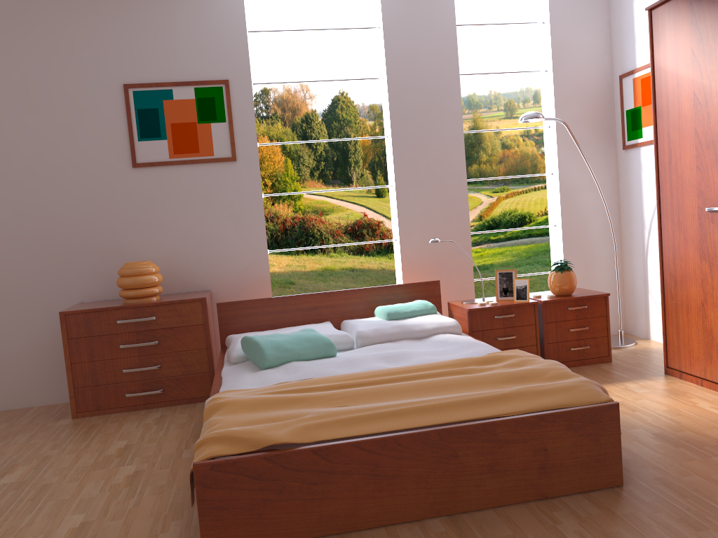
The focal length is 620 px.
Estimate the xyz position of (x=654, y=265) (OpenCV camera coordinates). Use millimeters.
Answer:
(1992, -21, 4192)

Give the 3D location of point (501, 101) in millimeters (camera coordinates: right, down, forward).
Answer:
(1421, -1672, 6193)

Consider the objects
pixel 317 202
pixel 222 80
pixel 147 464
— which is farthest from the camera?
pixel 317 202

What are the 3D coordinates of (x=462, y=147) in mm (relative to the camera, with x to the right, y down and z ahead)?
(712, -837, 4279)

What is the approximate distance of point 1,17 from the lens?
3.73 m

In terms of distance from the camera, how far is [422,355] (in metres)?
3.06

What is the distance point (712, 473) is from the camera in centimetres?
219

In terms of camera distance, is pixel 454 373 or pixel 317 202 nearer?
pixel 454 373

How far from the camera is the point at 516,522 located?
1967 millimetres

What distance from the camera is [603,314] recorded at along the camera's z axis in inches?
149

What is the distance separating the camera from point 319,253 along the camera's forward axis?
6251 mm

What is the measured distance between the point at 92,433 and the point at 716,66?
3566mm

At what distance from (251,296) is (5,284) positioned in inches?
58.6

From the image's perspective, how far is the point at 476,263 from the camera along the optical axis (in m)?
6.36

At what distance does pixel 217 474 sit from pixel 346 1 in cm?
536

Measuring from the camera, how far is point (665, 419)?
276cm

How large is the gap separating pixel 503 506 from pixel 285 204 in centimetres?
449

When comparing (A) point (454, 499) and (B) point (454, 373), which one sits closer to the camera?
(A) point (454, 499)

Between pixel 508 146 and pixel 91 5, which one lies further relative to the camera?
pixel 508 146

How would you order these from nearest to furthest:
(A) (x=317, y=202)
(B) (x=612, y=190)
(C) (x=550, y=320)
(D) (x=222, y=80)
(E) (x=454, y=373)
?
(E) (x=454, y=373)
(C) (x=550, y=320)
(D) (x=222, y=80)
(B) (x=612, y=190)
(A) (x=317, y=202)

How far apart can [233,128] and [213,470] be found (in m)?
2.62

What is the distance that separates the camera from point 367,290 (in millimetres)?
3966

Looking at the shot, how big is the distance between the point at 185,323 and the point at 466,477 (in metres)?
2.12
